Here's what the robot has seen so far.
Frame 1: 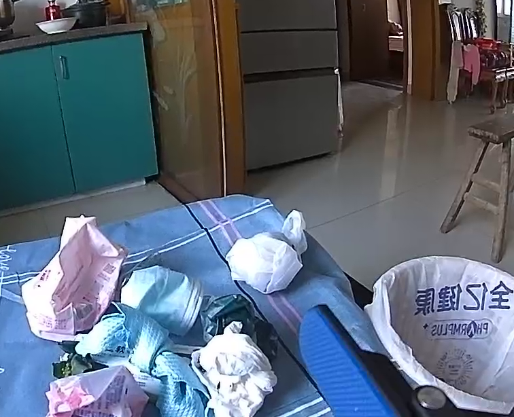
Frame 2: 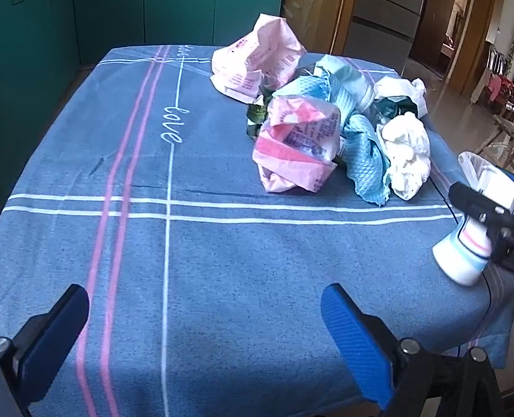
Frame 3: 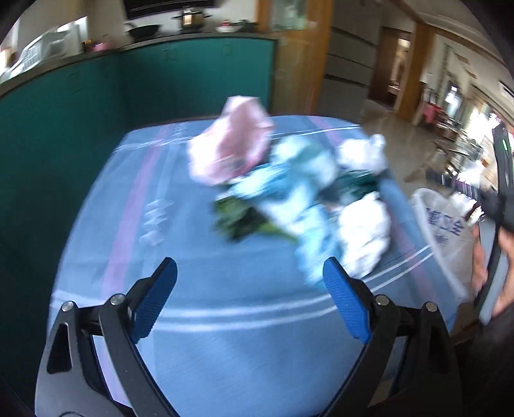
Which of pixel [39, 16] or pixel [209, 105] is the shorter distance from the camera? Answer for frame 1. pixel [209, 105]
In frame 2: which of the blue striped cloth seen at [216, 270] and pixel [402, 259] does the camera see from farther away pixel [402, 259]
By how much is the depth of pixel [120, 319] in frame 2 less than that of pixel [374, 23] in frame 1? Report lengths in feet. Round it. 15
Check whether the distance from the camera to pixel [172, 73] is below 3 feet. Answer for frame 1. No
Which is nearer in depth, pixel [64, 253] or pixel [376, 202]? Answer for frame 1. pixel [64, 253]
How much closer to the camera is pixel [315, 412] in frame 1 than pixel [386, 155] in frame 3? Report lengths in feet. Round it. 4
